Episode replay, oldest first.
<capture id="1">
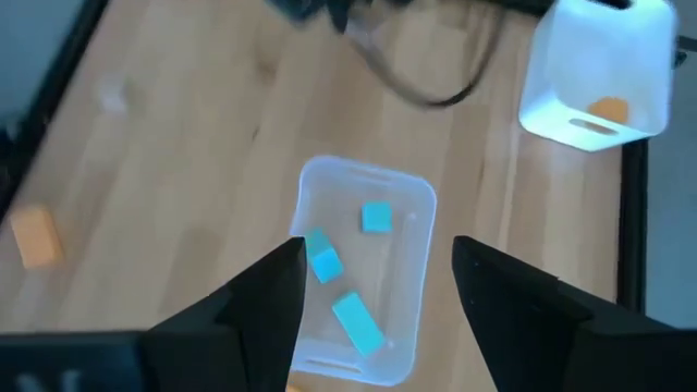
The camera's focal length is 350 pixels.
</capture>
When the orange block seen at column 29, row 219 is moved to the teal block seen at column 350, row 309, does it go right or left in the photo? right
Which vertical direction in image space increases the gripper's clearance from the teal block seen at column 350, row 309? up
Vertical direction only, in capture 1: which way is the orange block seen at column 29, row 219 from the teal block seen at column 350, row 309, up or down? up
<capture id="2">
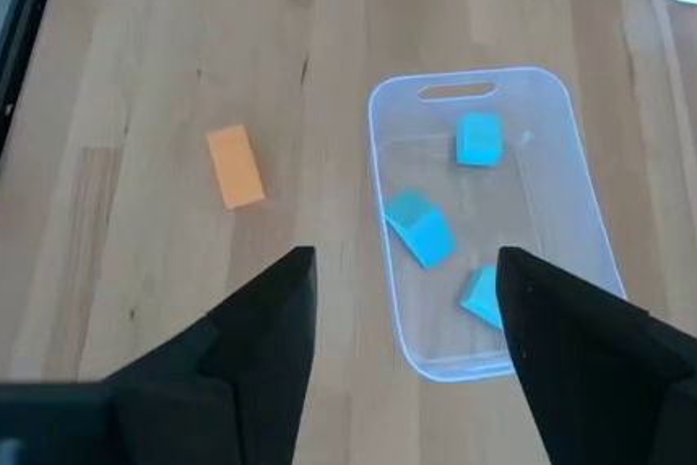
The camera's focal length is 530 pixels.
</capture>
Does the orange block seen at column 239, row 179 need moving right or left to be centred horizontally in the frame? right
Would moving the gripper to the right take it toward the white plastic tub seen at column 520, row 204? yes
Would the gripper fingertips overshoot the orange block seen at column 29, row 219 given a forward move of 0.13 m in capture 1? no
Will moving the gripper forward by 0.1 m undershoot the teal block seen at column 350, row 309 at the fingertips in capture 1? yes
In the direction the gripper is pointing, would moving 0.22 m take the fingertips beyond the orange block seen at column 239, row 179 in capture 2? no
